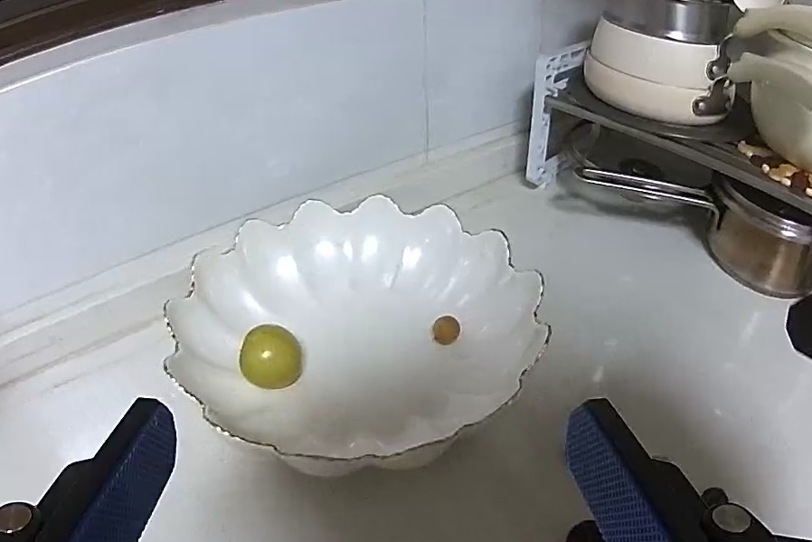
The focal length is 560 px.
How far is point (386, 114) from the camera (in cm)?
55.7
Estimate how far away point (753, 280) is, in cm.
47.6
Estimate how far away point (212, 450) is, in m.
0.378
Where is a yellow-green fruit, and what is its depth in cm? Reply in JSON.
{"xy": [269, 351], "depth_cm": 39.3}
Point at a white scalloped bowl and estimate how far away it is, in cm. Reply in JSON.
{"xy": [364, 281], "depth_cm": 50.5}
